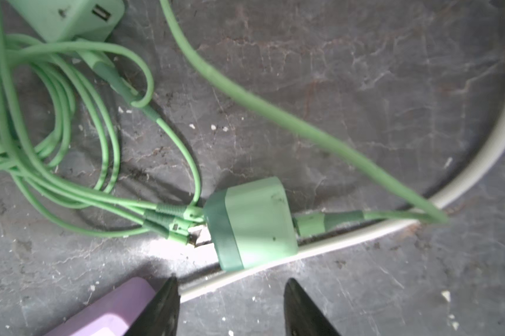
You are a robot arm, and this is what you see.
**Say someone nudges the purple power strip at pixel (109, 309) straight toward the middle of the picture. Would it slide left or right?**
right

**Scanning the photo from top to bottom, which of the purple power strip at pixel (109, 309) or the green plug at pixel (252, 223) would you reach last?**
the purple power strip

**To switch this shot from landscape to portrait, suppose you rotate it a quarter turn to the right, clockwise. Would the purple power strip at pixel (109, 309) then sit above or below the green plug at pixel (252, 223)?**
above

